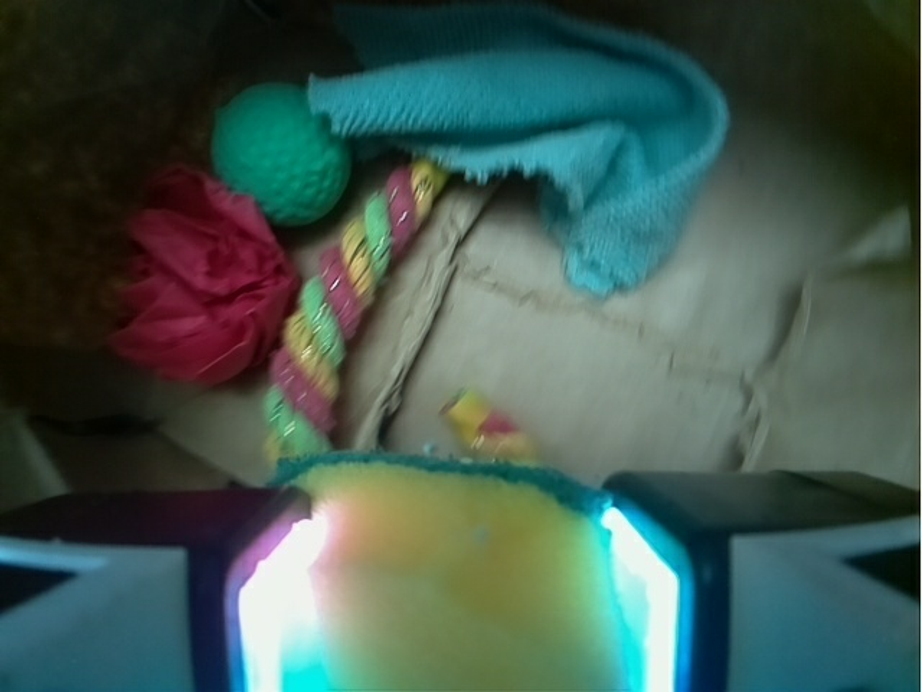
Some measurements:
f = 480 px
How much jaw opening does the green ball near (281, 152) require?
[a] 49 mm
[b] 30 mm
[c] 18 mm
[b] 30 mm
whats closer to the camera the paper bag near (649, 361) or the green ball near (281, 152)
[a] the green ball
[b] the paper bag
[a] the green ball
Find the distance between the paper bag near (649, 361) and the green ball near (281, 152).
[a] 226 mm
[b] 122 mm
[b] 122 mm
